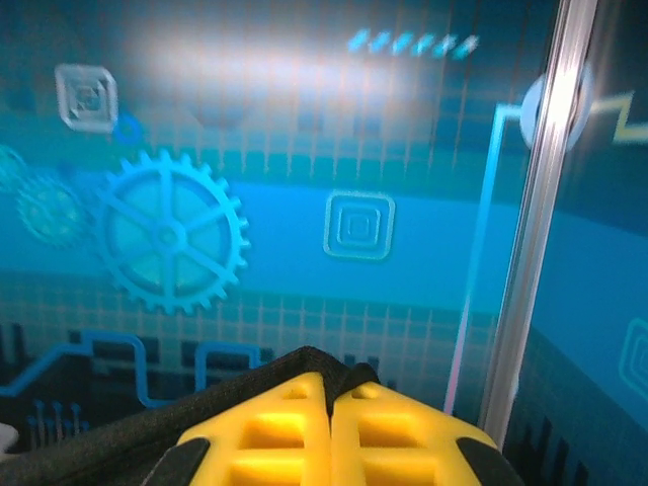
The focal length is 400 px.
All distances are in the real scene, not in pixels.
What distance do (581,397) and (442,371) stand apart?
9.69 inches

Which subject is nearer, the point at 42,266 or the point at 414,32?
the point at 414,32

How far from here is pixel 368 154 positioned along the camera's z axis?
63.3cm

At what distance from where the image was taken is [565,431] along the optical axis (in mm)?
529

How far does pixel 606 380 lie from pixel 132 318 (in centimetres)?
73.5

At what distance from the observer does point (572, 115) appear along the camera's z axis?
1.860 feet

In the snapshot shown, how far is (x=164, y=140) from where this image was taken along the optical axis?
643 mm

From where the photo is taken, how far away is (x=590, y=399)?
48.3 cm

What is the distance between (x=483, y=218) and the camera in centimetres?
64.6

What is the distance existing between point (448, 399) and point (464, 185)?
39.2cm

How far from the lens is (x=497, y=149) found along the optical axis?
61.8 cm

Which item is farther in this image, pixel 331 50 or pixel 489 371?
pixel 489 371

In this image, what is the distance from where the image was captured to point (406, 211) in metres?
0.651

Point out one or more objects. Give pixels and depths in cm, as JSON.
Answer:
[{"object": "cloth", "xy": [334, 370], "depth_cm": 8.9}]

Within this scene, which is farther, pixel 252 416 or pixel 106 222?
pixel 106 222

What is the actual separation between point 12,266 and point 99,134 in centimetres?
30.2

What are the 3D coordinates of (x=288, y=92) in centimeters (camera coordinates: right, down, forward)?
(-5.8, -24.1, 61.6)

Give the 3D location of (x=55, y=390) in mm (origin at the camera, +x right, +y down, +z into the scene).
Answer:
(-529, 280, 767)
